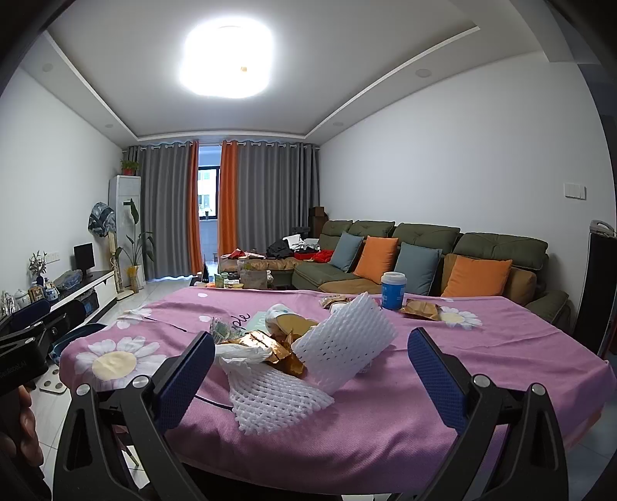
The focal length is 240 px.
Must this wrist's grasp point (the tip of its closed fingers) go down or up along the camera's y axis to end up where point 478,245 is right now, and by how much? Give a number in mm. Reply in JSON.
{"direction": "up", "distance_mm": 176}

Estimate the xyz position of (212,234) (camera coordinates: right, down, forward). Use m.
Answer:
(-1.573, -0.546, 3.532)

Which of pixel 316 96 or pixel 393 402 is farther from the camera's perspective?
pixel 316 96

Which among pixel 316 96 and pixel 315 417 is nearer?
pixel 315 417

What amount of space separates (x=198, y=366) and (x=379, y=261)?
6.199 feet

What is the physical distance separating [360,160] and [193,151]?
2.483 m

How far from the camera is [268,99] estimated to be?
218.4cm

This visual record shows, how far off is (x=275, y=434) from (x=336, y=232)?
9.236 feet

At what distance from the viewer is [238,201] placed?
134.55 inches

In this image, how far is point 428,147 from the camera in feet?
5.672

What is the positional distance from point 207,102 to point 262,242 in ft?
7.386

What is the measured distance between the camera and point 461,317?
39.1 centimetres

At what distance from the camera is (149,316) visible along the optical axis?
0.382 meters

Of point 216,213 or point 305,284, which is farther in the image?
point 216,213

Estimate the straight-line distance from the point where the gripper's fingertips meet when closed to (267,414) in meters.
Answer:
0.101

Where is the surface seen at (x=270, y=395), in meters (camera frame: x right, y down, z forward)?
(-0.037, 0.117, 0.194)

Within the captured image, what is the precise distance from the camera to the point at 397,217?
7.155 ft

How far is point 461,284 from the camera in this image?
1112 millimetres

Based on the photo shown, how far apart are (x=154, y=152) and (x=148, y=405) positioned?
402.1cm

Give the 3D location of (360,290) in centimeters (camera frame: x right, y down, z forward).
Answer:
(35.5, 16.1, 166.1)

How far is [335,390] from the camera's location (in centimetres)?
22.4

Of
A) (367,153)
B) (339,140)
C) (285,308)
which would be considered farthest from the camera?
(339,140)

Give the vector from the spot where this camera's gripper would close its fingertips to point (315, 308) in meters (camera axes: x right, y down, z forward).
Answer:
(0.009, 0.045, 0.340)

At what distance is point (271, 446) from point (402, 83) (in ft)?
8.559

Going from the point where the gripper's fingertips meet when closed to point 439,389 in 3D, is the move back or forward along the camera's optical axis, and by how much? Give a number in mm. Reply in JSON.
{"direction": "back", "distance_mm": 54}

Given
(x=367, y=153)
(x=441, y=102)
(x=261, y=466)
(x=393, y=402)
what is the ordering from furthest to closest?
1. (x=367, y=153)
2. (x=441, y=102)
3. (x=393, y=402)
4. (x=261, y=466)

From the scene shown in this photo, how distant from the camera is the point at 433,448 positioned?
0.135 m
